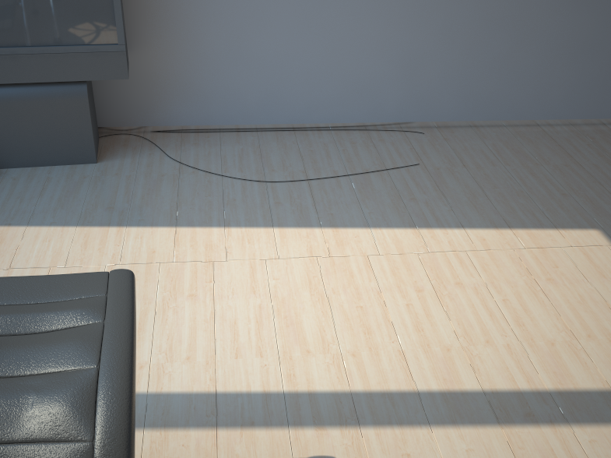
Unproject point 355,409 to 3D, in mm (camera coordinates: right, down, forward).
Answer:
(181, 653, 2481)

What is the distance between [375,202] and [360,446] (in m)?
1.78

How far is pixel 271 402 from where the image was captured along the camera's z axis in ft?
8.20

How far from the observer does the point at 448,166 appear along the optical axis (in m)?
4.30

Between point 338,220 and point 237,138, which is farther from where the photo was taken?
point 237,138

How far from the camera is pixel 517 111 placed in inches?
192

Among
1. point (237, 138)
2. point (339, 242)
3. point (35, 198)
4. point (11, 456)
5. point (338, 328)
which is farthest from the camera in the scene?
point (237, 138)

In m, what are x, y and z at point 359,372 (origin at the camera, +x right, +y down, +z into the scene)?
(0.21, 0.56, 2.65)

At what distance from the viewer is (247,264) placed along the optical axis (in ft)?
10.8

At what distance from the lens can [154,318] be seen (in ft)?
9.51

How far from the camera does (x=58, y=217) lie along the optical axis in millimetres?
3596

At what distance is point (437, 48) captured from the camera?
457 centimetres

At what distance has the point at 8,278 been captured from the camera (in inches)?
76.5

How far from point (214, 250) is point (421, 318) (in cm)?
107

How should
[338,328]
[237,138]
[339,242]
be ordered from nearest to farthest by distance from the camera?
1. [338,328]
2. [339,242]
3. [237,138]

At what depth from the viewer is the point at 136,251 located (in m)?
3.34

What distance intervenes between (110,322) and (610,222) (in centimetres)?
296

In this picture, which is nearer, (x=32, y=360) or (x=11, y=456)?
(x=11, y=456)

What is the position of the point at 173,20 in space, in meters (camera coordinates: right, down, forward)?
(-0.81, -1.27, 4.27)

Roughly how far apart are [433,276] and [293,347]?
85cm

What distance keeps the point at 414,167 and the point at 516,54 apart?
114 cm

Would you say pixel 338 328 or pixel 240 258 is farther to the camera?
pixel 240 258

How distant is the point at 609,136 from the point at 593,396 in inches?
108
